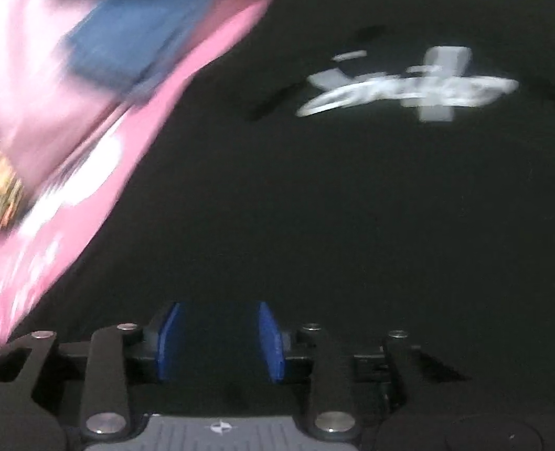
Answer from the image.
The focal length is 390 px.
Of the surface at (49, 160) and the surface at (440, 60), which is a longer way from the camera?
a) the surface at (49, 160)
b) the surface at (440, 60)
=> a
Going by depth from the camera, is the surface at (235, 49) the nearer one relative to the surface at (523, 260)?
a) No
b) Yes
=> a
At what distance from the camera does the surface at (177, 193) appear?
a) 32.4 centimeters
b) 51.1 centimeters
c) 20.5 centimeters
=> a
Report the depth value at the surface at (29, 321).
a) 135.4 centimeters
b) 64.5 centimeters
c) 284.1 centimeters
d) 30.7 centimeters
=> d
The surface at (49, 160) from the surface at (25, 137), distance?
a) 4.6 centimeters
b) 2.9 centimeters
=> a
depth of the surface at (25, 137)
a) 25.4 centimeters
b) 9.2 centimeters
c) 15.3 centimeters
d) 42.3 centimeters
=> d
